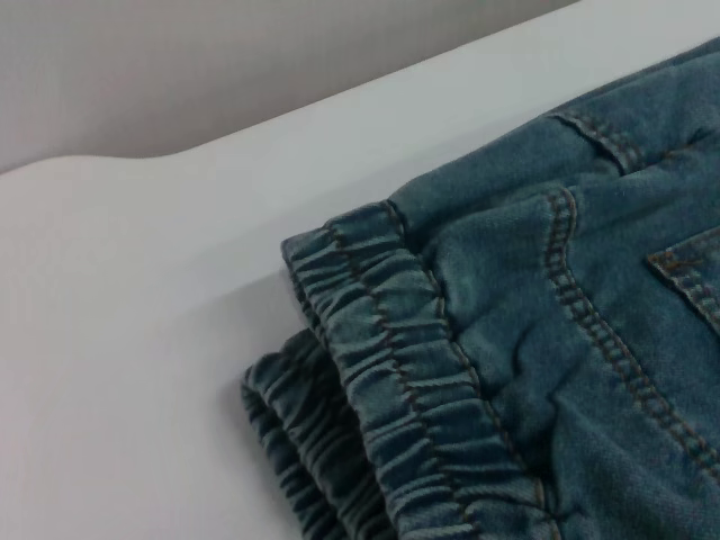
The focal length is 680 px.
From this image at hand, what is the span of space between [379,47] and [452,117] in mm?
66

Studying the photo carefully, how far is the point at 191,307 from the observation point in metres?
0.241

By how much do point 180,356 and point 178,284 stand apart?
1.12 inches

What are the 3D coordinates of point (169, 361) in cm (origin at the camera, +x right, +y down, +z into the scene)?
(-6.2, 3.0, 23.1)

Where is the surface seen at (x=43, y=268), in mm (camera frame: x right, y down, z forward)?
(-113, -2, 252)

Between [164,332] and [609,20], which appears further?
[609,20]

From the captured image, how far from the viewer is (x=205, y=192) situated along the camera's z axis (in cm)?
27.4

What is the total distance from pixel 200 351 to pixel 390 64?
0.611 feet

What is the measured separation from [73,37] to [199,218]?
0.263 feet

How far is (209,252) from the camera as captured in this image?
0.255m

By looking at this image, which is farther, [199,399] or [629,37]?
[629,37]

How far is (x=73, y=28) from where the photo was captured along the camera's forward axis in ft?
0.833

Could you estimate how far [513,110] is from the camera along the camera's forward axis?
293 mm

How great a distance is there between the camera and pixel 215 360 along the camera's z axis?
0.231m

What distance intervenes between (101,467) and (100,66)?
0.154 meters

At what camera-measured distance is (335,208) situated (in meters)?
0.267

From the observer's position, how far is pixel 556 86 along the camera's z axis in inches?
11.81

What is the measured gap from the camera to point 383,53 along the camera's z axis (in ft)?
1.103

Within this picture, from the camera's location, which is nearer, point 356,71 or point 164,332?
point 164,332

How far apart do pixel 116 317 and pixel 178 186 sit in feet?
0.210

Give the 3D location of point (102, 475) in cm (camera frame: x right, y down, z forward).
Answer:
(-7.7, 6.2, 21.2)
